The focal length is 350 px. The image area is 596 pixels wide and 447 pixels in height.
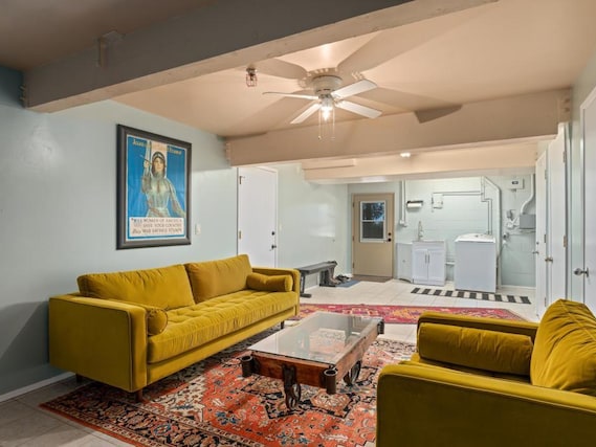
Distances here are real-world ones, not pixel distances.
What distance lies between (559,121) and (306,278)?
4649 millimetres

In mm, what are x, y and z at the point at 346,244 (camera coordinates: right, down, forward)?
(1177, 511, 8534)

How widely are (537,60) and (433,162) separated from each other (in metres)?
2.76

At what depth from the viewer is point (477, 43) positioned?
84.5 inches

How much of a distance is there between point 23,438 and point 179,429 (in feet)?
2.84

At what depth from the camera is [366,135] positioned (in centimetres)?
378

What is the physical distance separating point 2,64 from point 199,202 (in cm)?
208

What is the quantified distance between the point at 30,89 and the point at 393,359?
3.57m

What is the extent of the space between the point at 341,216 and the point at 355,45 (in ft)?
20.8

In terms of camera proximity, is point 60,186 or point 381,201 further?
point 381,201

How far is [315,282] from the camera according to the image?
273 inches

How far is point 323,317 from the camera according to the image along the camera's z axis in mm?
3330

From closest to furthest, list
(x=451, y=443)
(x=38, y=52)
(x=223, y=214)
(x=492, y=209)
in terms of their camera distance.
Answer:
(x=451, y=443) → (x=38, y=52) → (x=223, y=214) → (x=492, y=209)

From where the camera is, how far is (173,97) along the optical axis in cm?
312

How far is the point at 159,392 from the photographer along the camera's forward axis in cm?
255

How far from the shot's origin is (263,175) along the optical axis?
17.7 ft

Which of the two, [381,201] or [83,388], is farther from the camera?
[381,201]

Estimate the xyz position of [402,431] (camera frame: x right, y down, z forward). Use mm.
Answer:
(387, 768, 1290)

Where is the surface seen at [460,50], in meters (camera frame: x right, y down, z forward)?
(1.04, -1.11, 2.24)

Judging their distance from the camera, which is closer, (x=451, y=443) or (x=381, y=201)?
(x=451, y=443)

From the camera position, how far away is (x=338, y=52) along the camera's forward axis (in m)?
2.25

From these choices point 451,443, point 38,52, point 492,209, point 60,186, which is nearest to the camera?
point 451,443

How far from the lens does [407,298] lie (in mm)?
5816
